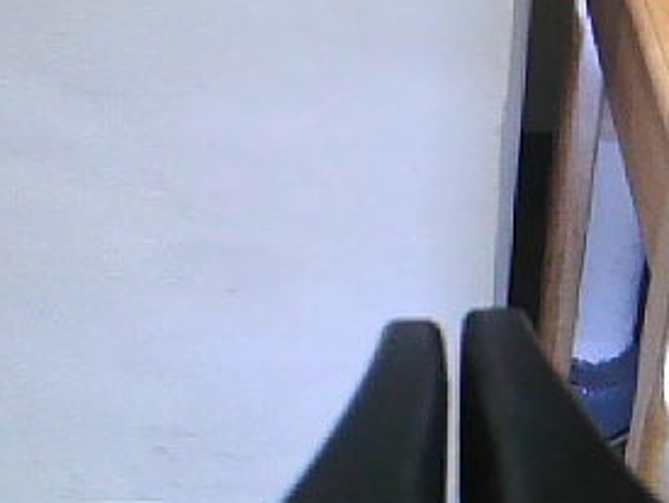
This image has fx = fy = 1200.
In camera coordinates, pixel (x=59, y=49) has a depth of 84.5 cm.
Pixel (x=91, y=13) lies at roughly 82.5 cm from the camera.
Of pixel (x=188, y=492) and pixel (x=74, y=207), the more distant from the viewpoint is pixel (x=188, y=492).
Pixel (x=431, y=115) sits 85.3 cm from the camera.
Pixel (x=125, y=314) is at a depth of 98.6 cm.
